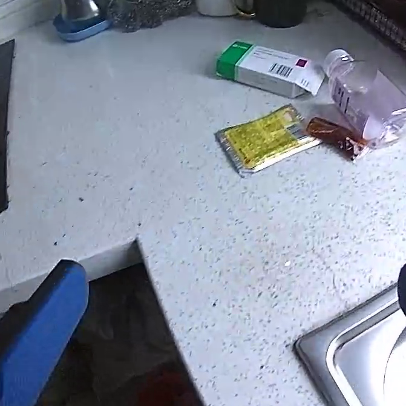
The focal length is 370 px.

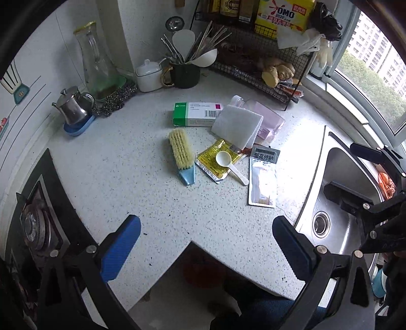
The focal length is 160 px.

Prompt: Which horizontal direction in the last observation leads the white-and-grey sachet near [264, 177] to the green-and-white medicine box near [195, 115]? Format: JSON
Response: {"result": "left"}

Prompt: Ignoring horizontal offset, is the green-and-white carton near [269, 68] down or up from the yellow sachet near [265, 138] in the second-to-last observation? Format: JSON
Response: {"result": "up"}

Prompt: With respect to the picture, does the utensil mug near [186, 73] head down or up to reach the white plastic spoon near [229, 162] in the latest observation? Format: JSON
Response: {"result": "down"}

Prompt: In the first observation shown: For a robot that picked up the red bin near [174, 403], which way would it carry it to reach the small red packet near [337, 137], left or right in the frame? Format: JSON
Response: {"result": "right"}

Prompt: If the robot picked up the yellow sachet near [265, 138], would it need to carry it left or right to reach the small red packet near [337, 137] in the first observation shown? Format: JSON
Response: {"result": "right"}

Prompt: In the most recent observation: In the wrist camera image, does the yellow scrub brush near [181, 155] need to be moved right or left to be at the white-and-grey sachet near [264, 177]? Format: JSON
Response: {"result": "right"}

